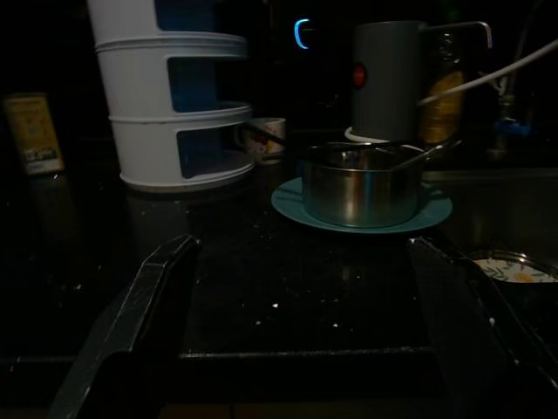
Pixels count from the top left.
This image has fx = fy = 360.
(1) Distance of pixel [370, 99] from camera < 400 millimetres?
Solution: no
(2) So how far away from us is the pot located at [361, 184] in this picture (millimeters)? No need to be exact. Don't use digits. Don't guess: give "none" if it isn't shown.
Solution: three hundred seventy-six millimetres
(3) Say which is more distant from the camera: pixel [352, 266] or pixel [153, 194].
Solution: pixel [153, 194]
